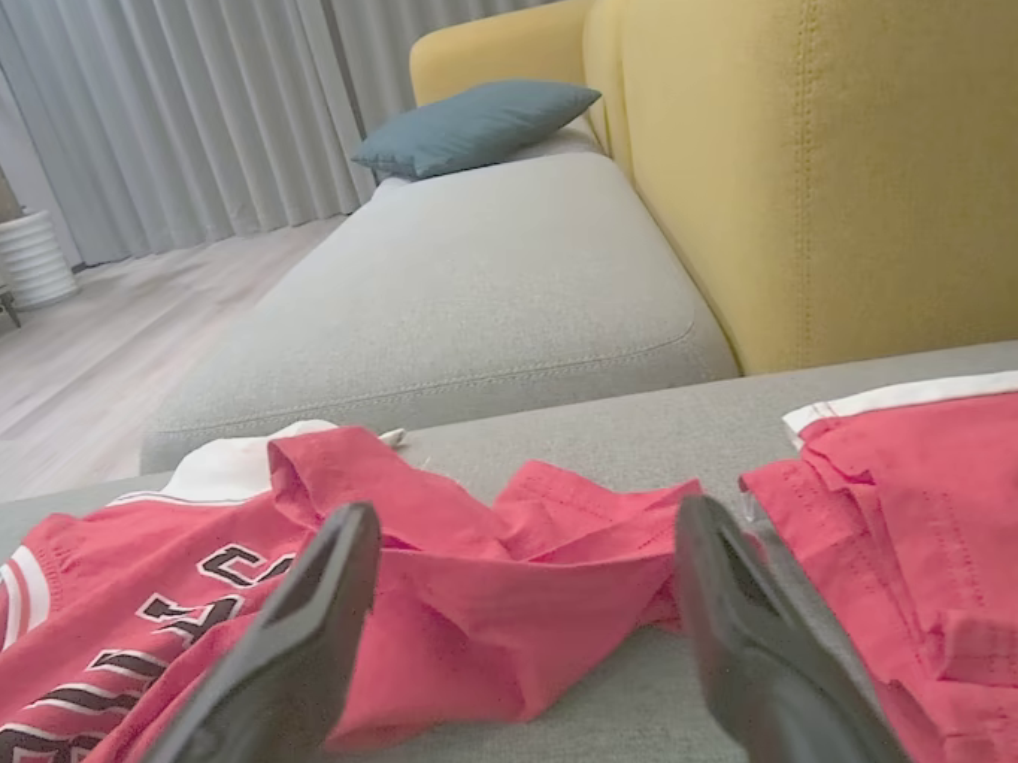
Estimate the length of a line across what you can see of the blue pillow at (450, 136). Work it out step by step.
Real size ≈ 54.3 cm
Endpoints: (369, 167), (585, 87)
Apparent size = √((585 - 369)² + (167 - 87)²) = 230 px
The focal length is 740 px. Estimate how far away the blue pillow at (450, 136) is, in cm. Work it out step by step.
Depth = focal length × real size / apparent size = 740 × 54.3 / 230 = 174.7 cm
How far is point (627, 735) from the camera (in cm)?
22.1
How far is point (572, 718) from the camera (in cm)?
22.9
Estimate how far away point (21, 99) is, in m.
3.507
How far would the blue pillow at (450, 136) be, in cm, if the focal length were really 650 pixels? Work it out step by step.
Depth = focal length × real size / apparent size = 650 × 54.3 / 230 = 153.5 cm
